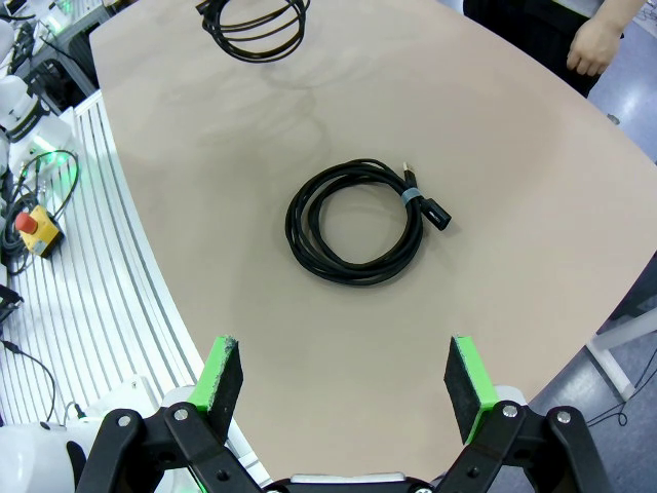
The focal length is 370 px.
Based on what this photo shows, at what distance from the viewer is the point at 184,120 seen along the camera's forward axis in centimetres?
48.9

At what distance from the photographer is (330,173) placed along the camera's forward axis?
39.0 cm

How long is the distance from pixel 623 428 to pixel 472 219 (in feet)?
3.998

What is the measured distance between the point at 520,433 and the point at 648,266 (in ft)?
4.028

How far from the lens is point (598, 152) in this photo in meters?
0.372

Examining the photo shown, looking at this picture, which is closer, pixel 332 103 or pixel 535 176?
pixel 535 176

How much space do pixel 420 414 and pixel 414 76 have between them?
16.33 inches

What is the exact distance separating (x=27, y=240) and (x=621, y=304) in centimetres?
173.1

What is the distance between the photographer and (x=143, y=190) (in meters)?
0.447

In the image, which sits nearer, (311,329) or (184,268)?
(311,329)

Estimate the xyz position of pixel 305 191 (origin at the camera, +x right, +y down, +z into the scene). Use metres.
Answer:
(-0.026, -0.066, 0.384)

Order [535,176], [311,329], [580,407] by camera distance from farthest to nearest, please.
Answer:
[580,407], [535,176], [311,329]

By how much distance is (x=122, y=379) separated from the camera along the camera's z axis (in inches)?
19.66

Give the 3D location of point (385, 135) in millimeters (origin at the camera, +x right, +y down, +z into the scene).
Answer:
(66, -141, 421)

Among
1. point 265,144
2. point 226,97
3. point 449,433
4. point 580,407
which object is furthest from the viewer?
point 580,407

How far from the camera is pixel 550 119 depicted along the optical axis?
400mm

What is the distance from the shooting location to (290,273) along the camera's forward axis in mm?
368

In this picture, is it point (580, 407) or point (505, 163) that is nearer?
point (505, 163)

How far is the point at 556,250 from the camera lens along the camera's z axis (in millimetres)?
336

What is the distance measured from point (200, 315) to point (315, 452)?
17.8 centimetres

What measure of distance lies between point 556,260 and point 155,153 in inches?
20.50

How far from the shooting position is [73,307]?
568mm

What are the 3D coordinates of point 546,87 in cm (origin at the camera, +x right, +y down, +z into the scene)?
(30.5, -23.4, 42.2)
